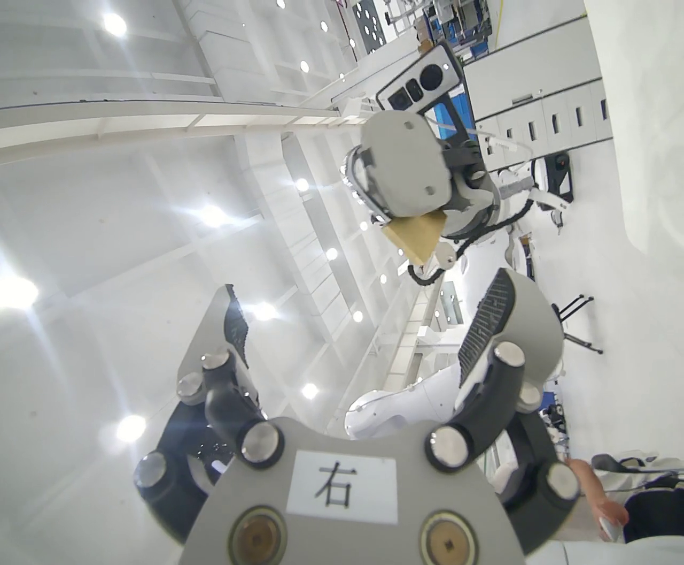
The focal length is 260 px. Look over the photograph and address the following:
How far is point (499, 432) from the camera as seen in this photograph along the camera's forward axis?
0.07 m

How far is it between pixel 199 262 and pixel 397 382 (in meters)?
4.30

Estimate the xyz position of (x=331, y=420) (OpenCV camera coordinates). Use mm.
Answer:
(-333, 2532, 4359)

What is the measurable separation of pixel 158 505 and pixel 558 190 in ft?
9.48

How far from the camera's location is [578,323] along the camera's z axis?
261.4cm

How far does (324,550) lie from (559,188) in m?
2.85

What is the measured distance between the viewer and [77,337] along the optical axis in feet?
6.78

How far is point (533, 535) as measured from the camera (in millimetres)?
60

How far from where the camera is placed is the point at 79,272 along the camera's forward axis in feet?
6.99

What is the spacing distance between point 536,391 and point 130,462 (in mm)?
3505

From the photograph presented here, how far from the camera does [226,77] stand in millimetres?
3676

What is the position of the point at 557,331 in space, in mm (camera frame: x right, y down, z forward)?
(74, 21, 90)

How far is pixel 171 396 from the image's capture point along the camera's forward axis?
8.646 feet

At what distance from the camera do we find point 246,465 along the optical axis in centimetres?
6.1
